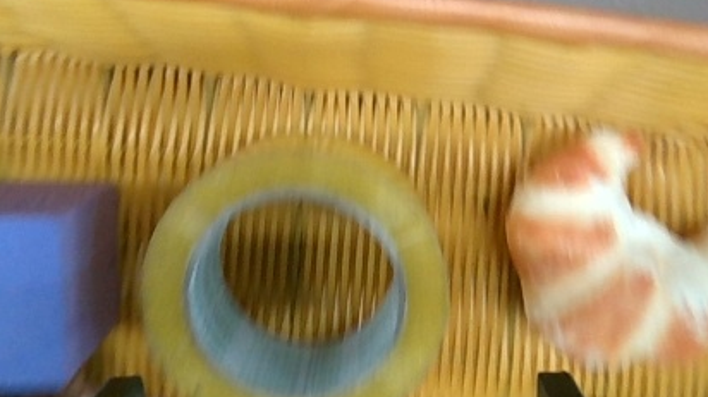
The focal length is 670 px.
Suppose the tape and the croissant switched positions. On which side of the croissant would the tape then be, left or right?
right
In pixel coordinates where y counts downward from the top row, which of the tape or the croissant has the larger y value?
the tape
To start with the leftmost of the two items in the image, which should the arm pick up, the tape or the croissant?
the tape
